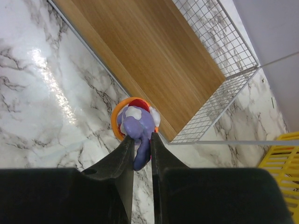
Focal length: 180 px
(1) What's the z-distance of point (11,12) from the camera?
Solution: approx. 23.9 cm
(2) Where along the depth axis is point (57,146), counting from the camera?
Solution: approx. 23.9 cm
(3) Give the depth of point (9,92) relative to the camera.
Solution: approx. 22.5 cm
